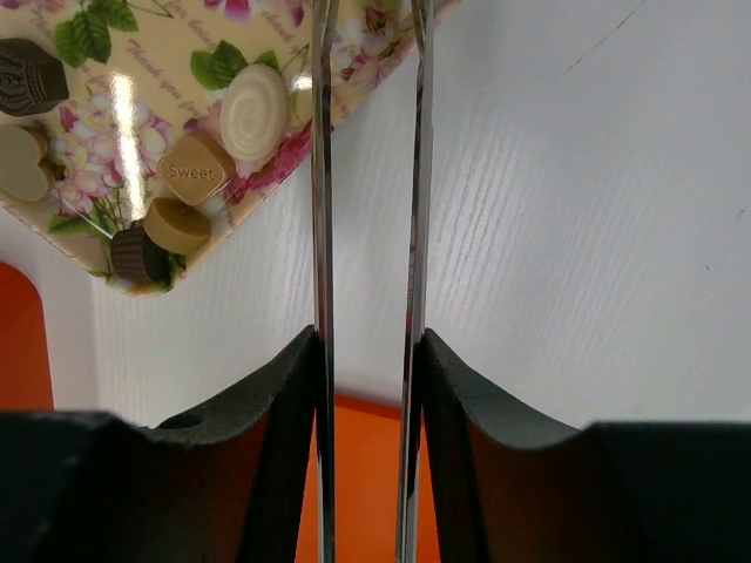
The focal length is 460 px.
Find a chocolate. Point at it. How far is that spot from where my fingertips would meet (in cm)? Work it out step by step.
Where the fingertips would meet: pixel (368, 336), depth ~ 14.9 cm
Chocolate: pixel (257, 113), depth ~ 17.7 cm
Ahead = object depth - fingertip depth = 17.7 - 14.9 = 2.8 cm
Right of the fingertips ~ -4.4 cm
Down from the fingertips ~ -8.3 cm
Distance = sqrt(ahead**2 + right**2 + down**2) = sqrt(2.8**2 + (-4.4)**2 + (-8.3)**2) = 9.8 cm
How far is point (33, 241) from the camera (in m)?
0.210
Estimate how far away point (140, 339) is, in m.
0.233
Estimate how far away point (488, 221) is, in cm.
21.3
